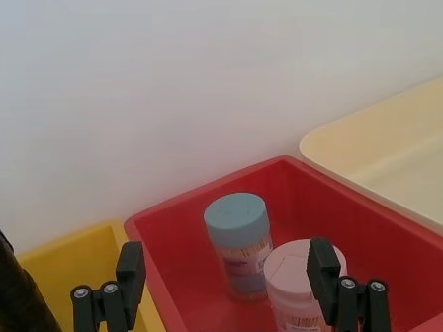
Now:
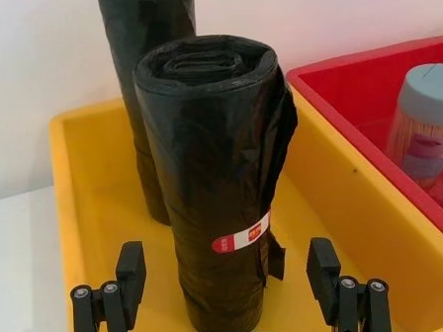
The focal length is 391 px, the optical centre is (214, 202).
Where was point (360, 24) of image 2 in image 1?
[199, 163]
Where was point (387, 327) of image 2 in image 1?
on the gripper
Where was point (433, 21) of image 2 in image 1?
[271, 145]
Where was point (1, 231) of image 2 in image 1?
out of view
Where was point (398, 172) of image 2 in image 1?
[170, 305]
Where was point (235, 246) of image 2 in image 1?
out of view
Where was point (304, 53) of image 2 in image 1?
[154, 196]
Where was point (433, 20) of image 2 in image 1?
[271, 144]
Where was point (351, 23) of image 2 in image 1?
[189, 164]
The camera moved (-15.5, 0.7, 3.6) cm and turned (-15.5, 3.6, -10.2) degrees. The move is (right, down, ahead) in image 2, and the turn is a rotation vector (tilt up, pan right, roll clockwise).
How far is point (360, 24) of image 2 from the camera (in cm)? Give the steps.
Same point in image 1: (199, 163)
Lens distortion: small
With the camera's turn undone = (199, 163) rotated by (15.5, -3.6, 10.2) degrees = (190, 46)
Shift in x = 190 - 360 = -170 px
Pixels from centre = 190 - 214 = -24 px
Depth = (focal length * move right - pixels from centre * move ahead) / shift = (391 * (-15.5) - (-24) * 3.6) / (-170) = (-6060.5 - (-86.4)) / (-170) = -5974.1 / (-170) = 35.1 cm
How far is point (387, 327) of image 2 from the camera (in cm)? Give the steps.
Same point in image 1: it moves with the camera, so can't triangulate
Depth ~ 13.3 cm
